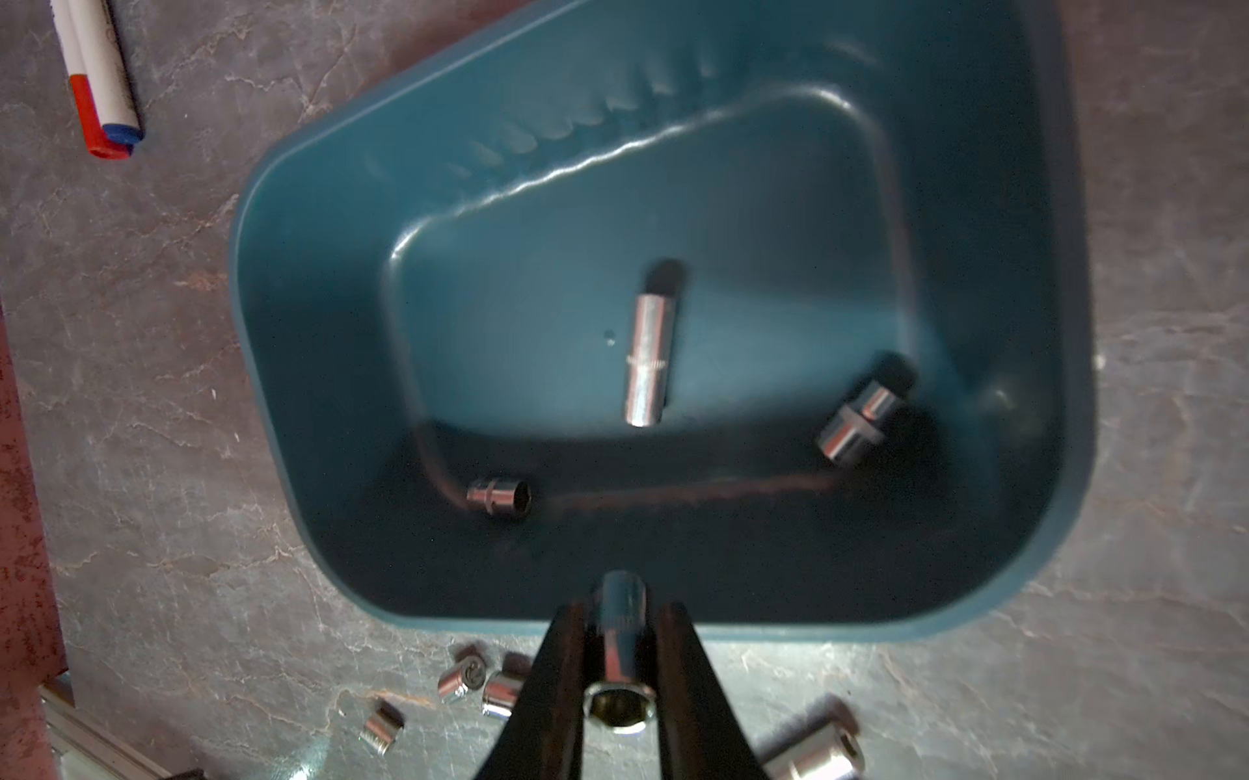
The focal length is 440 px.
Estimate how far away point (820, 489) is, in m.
0.164
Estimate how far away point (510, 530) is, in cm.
20.1
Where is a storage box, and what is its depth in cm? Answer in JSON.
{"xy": [304, 270], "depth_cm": 17.9}
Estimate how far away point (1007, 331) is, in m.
0.105
